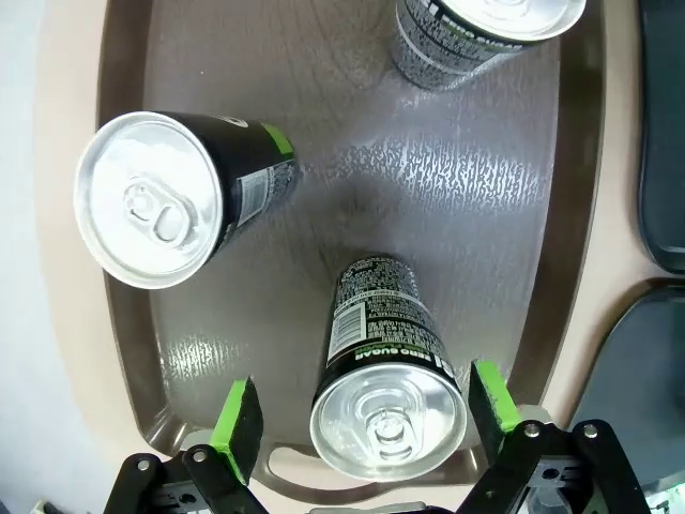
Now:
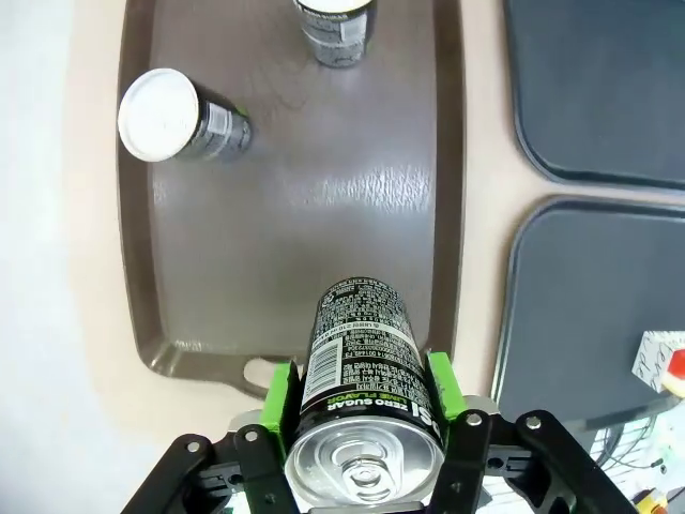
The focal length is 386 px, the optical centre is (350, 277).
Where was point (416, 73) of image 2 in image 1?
[537, 113]
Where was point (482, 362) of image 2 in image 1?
hidden
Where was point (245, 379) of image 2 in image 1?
[272, 473]
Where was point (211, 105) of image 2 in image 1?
[244, 180]
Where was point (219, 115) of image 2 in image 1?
[257, 186]
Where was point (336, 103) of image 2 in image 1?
[424, 142]
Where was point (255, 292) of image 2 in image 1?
[287, 378]
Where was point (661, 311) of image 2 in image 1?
out of view
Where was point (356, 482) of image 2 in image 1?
moved
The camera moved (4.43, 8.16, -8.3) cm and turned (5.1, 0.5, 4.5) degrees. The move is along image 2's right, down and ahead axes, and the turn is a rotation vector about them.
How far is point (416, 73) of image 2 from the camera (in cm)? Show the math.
Match in image 1: (537, 113)
Lens distortion: too large to triangulate
Depth by eye ~ 28.4 cm
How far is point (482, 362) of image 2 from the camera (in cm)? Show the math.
Match in image 1: hidden, so can't triangulate
Depth by eye ~ 35.6 cm
